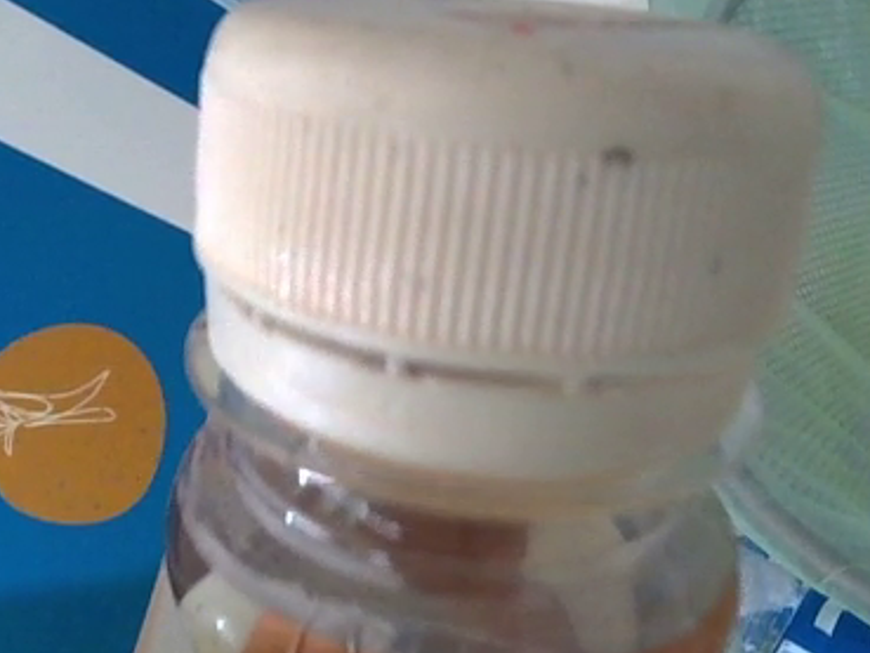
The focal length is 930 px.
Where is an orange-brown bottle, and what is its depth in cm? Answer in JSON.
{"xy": [501, 227], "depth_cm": 5.4}
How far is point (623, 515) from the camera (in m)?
0.06
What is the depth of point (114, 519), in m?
0.76
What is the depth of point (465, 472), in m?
0.06
